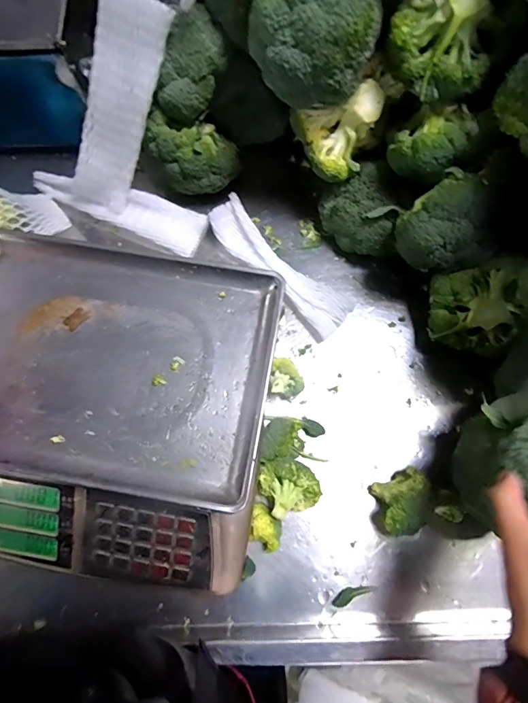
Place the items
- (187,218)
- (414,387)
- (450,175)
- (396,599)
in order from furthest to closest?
(187,218) > (414,387) > (396,599) > (450,175)

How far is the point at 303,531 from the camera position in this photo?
0.484 m

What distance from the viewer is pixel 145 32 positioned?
1.451 feet

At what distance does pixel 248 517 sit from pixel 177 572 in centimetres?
8.9

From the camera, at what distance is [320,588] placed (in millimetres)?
466

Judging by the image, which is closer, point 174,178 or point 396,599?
point 396,599

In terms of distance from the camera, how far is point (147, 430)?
1.345 feet

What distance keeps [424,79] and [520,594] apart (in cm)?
44.5

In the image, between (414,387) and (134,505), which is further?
(414,387)

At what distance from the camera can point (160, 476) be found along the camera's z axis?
0.397 metres

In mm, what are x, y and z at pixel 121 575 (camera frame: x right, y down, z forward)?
(-150, 235, 439)

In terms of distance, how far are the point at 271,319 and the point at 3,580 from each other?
422 millimetres

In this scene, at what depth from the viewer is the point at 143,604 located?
0.464 m

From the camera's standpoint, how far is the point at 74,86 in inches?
20.47

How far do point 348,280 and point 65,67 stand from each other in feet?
1.419

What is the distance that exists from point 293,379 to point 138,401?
0.185 m

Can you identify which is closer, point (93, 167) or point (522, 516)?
point (522, 516)

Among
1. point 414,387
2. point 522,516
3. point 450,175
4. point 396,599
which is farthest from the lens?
point 414,387

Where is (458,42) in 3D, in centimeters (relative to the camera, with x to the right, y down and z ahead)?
(18.4, -29.2, 39.5)

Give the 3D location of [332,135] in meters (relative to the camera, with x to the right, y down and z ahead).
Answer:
(0.080, -0.254, 0.492)

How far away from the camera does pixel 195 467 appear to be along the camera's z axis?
0.400m

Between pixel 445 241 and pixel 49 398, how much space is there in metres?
0.433

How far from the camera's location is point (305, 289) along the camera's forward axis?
552mm
